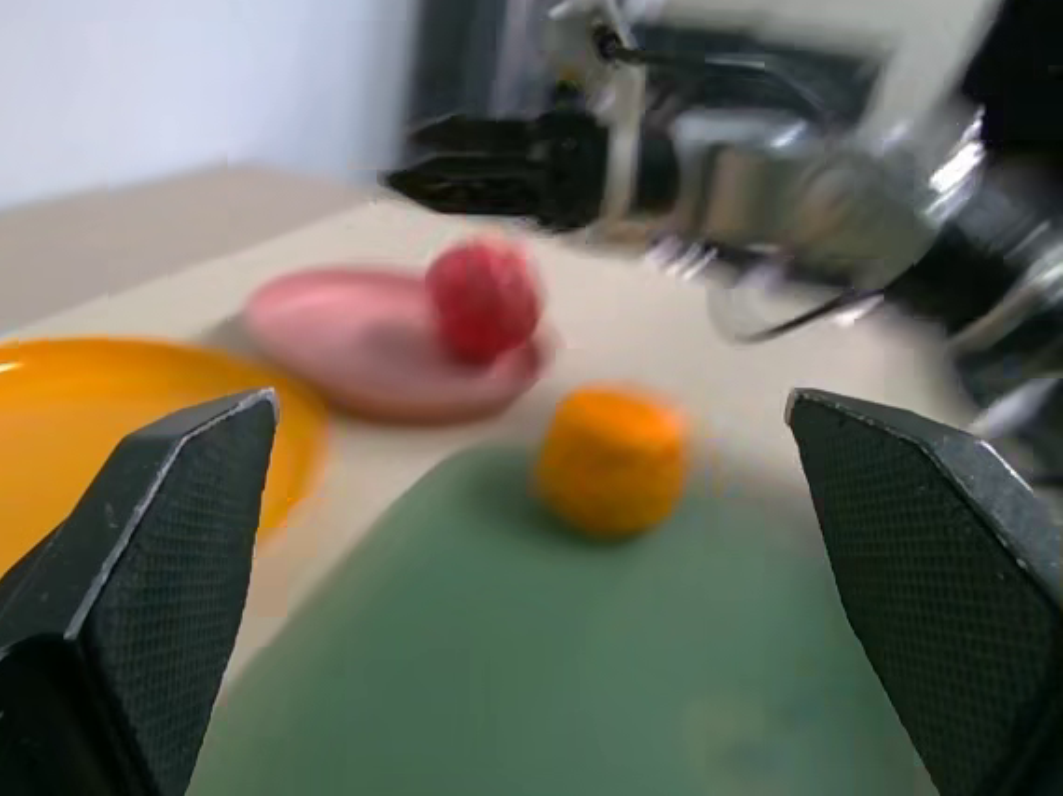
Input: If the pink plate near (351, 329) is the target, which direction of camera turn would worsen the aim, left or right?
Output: right
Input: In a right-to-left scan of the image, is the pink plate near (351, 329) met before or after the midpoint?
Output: after
